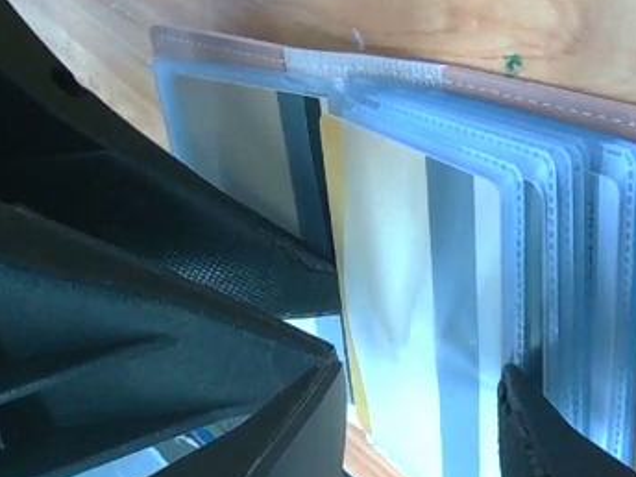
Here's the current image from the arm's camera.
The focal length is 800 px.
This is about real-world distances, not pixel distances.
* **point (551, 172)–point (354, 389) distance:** 9.4 cm
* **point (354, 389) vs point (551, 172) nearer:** point (551, 172)
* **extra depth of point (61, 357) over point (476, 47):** 2.3 cm
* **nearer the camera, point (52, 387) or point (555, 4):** point (555, 4)
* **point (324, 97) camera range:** 16.9 cm
